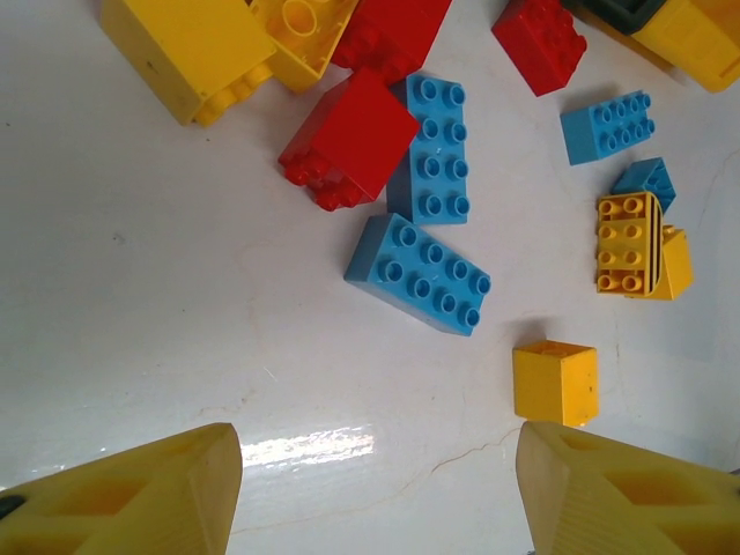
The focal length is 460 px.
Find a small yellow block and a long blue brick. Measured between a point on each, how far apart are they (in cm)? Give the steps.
Small yellow block: pixel (556, 375), depth ~ 23.3 cm
Long blue brick: pixel (428, 187), depth ~ 19.6 cm
Offset in the image plane ~ 11.4 cm
Depth offset = 23.3 - 19.6 = 3.7 cm
Straight-line distance = sqrt(offset in the image plane**2 + depth offset**2) = sqrt(11.4**2 + 3.7**2) = 12.0 cm
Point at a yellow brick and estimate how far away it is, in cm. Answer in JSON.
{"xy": [201, 52], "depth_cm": 13.3}
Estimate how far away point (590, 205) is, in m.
0.293
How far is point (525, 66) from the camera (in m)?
0.248
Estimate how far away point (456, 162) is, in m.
0.197
